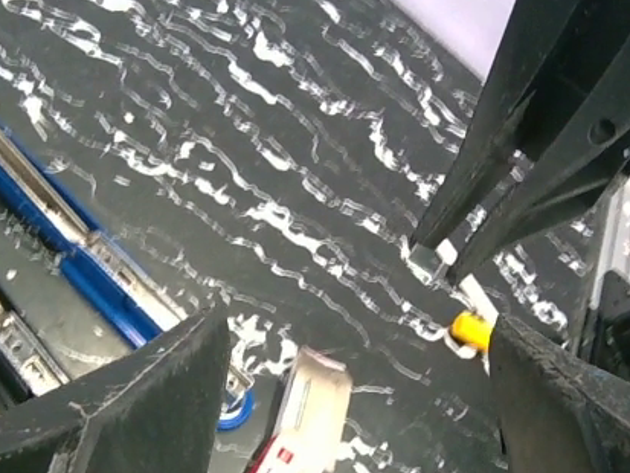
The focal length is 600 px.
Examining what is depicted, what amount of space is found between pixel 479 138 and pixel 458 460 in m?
0.31

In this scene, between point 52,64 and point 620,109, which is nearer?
point 620,109

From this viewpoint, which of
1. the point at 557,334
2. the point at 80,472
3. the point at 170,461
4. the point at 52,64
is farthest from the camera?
the point at 557,334

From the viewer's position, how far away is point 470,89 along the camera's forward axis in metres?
0.73

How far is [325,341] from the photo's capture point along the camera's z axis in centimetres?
45.4

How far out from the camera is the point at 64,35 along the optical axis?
0.48 m

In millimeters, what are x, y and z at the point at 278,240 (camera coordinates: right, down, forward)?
(-28, 3, 481)

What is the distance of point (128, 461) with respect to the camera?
3.49 inches

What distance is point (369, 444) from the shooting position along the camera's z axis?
0.43 meters

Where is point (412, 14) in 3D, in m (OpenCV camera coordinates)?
(0.126, -0.283, 0.760)

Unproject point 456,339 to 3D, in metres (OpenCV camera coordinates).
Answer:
(0.125, 0.090, 0.516)

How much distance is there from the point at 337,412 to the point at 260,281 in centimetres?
11.2

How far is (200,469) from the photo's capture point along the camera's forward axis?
0.12 m

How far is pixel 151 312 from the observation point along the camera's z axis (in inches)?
14.73

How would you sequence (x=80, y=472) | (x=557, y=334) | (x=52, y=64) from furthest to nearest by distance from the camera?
(x=557, y=334)
(x=52, y=64)
(x=80, y=472)

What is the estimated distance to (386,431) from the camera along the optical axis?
0.44m

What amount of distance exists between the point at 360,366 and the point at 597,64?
0.984 feet

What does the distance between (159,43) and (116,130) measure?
10.7 cm

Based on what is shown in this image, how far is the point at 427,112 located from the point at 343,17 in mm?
142

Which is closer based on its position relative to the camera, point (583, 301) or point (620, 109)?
point (620, 109)

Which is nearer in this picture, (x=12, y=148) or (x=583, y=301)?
(x=12, y=148)

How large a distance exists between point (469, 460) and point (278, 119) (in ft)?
1.09

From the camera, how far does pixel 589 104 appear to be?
205 mm
